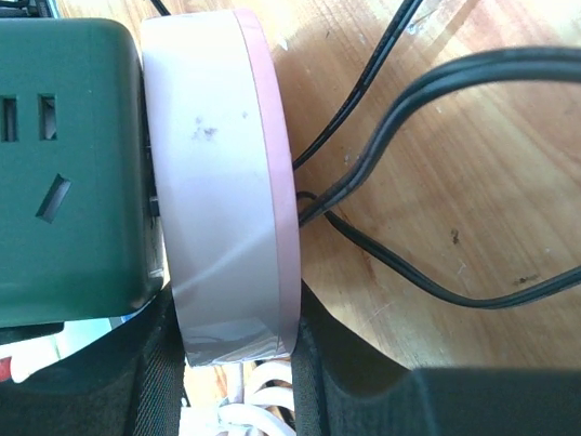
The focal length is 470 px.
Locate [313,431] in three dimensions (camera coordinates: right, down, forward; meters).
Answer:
(0.004, 0.038, 0.082)

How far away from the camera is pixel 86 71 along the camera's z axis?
8.1 centimetres

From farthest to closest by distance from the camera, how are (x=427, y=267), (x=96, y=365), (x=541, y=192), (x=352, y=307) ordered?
(x=352, y=307) > (x=427, y=267) > (x=541, y=192) > (x=96, y=365)

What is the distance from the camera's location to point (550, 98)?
0.093m

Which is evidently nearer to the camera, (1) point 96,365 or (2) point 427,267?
(1) point 96,365

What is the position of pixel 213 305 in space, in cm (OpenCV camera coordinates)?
(-1.6, 1.8, 9.7)

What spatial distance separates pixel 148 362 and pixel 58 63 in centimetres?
5.6

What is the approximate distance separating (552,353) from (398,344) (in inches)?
1.71

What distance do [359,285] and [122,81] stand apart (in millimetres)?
93

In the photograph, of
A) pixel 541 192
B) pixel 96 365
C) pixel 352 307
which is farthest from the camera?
pixel 352 307

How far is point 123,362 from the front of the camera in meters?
0.078

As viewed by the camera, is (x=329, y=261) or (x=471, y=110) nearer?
(x=471, y=110)

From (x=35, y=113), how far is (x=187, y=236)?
35mm

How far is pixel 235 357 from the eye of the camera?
113 mm

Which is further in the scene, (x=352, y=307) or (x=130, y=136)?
(x=352, y=307)

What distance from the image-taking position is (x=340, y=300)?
15.5cm

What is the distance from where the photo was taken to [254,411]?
0.183 meters

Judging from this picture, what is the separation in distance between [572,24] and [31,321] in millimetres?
111

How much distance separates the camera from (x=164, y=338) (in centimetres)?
9.7

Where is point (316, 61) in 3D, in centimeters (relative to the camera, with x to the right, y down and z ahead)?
(0.8, -4.8, 14.5)

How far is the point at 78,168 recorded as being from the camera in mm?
78

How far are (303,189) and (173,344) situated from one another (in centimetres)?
7.4

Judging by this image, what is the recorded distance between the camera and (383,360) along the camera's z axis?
82 mm
